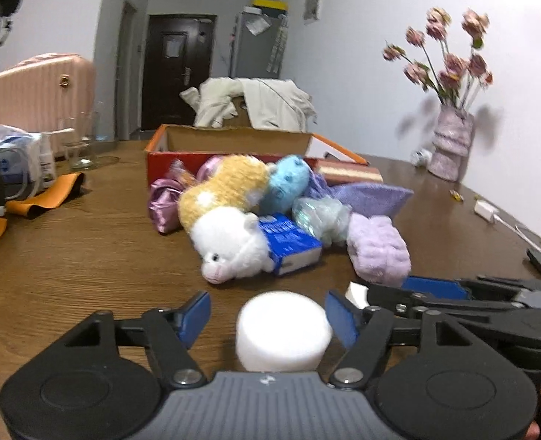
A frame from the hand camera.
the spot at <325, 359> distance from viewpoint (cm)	17
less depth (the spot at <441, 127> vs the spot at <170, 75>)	spot at <441, 127>
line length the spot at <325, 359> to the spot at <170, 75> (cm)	490
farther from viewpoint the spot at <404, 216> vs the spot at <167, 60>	spot at <167, 60>
